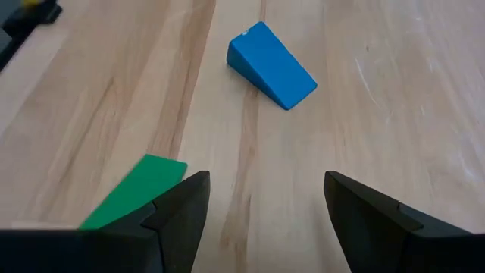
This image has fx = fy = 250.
Side of the gripper the green block at (157, 174) is on (as seen in the image): left
best vertical move in the frame to get away from the blue block at (260, 58): down
In the photo, the blue block at (260, 58) appears, relative to the green block at (157, 174), more to the right.
The vertical direction in the picture that takes the blue block at (260, 58) to the green block at (157, 174) is down.
